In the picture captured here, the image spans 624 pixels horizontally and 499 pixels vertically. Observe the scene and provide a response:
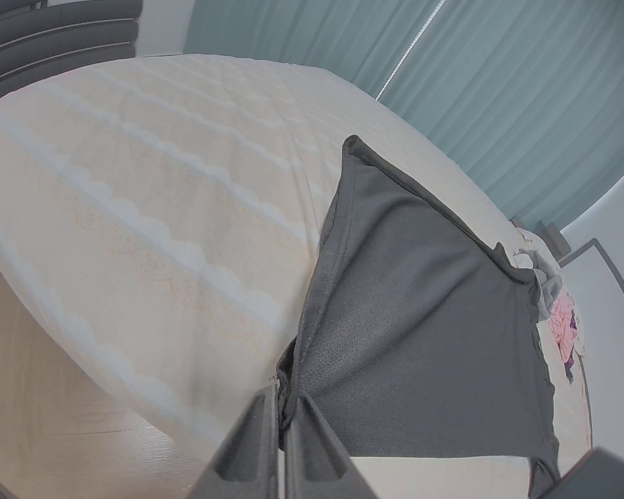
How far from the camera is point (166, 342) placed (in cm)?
9.7

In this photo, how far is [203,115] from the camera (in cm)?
23.7

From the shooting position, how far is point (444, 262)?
0.269 metres

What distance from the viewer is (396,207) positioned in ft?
0.960

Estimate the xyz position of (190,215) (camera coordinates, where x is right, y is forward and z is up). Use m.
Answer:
(-0.083, 0.146, 0.025)

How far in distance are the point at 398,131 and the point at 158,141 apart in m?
0.793

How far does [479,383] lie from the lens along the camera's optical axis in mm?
180

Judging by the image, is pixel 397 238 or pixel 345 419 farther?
pixel 397 238

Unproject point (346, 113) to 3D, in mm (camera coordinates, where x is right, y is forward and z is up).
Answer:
(92, 546, 345)

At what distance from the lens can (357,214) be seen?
0.230 metres

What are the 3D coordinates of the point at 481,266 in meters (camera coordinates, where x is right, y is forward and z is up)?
(0.287, 0.344, -0.022)

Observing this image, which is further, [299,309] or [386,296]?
[386,296]

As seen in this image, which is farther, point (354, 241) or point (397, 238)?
point (397, 238)

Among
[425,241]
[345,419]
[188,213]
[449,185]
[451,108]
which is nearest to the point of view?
[345,419]

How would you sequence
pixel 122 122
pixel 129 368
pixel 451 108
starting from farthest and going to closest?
pixel 451 108
pixel 122 122
pixel 129 368

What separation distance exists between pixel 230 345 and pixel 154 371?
0.141 feet

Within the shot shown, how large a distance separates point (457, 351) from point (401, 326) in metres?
0.081

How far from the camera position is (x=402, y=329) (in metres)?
0.171

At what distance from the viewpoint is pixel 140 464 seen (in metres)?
0.248

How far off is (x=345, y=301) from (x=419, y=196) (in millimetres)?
284

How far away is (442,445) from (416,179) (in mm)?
458

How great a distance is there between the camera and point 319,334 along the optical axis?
0.137 m
